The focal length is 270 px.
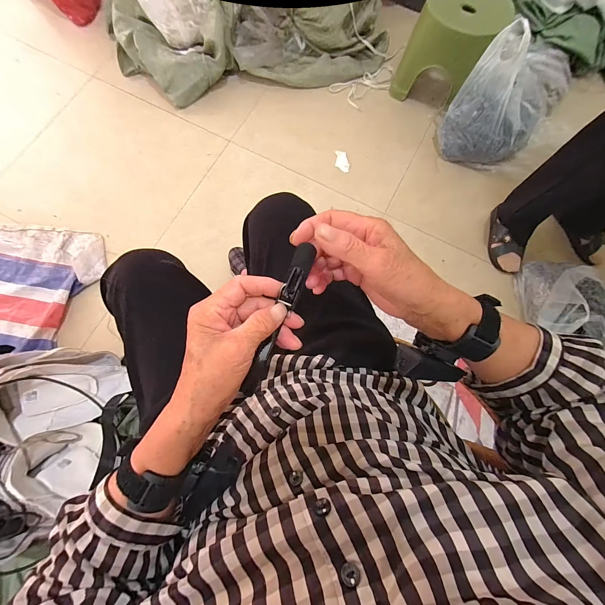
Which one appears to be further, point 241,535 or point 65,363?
point 65,363

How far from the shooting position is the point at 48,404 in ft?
2.114

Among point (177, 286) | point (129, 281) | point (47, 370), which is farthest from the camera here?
point (47, 370)

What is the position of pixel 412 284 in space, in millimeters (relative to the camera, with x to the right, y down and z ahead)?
(85, -14, 209)

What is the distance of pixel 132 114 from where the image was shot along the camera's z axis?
97.6 centimetres

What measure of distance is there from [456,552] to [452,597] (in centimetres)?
2.2

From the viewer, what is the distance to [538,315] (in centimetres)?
74.9

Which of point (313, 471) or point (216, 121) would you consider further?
point (216, 121)

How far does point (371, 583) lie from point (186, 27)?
4.724ft

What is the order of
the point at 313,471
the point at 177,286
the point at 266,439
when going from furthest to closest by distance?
the point at 177,286 > the point at 266,439 > the point at 313,471

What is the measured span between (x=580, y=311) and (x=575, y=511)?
72.3 cm

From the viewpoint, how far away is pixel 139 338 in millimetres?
370

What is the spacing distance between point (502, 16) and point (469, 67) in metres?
0.133

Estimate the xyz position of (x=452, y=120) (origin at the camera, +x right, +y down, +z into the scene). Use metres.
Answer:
(0.484, -0.586, 0.870)

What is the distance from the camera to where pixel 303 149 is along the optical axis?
0.951 meters

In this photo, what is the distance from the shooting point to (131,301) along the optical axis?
364 millimetres

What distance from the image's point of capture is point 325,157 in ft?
3.120

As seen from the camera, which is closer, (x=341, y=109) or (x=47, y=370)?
(x=47, y=370)

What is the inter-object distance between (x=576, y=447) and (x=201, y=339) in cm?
30.6

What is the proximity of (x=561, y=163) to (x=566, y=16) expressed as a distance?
0.904m

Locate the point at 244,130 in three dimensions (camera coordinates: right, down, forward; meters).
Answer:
(-0.204, -0.610, 0.958)

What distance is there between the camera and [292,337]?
24.2 centimetres

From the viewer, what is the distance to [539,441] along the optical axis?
0.242 m
